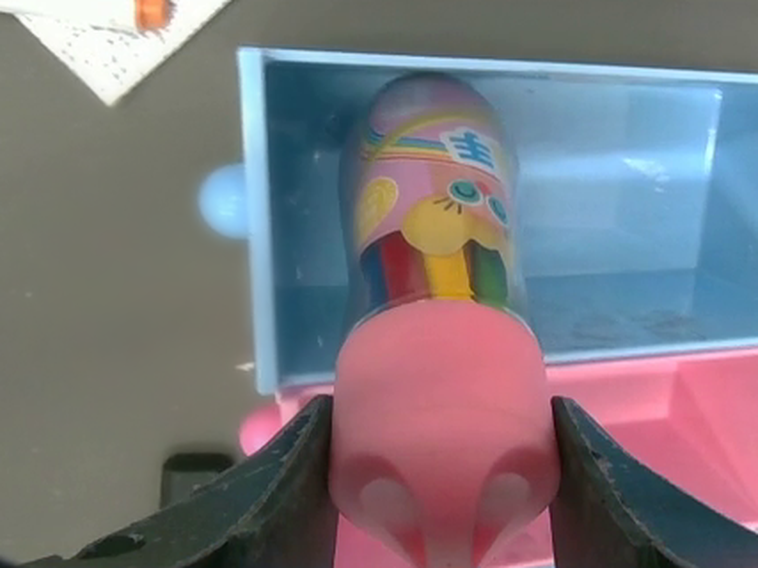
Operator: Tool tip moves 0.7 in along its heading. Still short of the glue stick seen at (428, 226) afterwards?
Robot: yes
